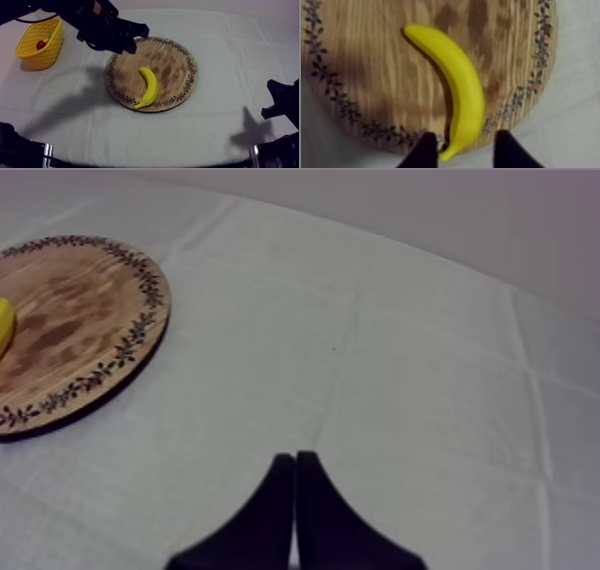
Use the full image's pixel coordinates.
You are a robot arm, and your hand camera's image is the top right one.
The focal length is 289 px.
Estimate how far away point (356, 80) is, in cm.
32.4
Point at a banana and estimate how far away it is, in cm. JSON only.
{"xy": [451, 83], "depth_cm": 33.7}
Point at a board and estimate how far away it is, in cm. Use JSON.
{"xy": [381, 1], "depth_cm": 34.0}
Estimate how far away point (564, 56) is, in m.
0.39
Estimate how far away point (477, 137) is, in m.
0.35
